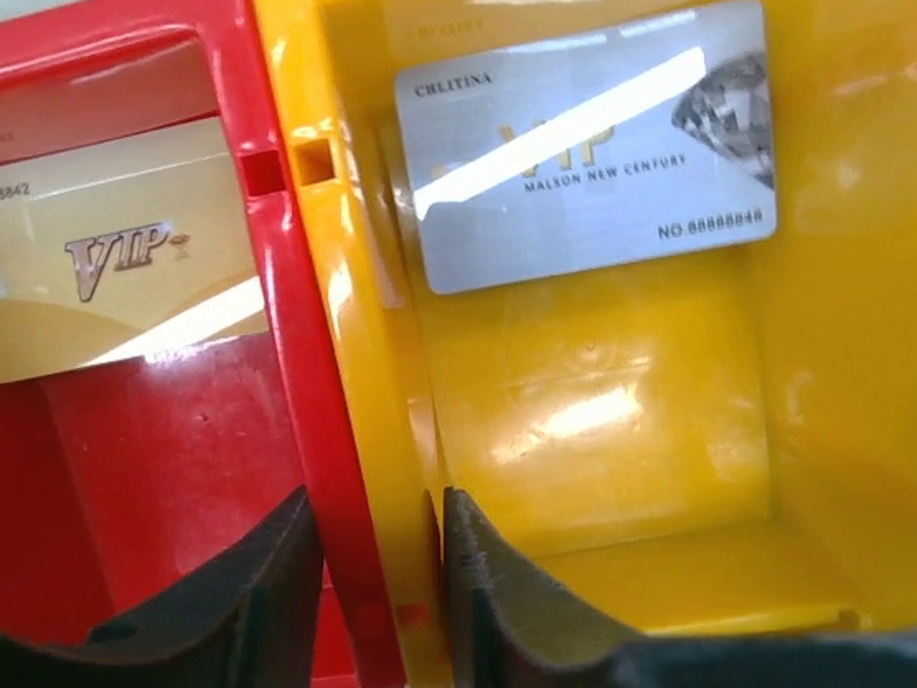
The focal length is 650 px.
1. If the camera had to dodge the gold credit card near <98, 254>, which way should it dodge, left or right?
Right
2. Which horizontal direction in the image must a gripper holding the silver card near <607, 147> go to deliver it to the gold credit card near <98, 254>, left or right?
Left
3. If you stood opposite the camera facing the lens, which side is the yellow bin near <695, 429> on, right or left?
Left
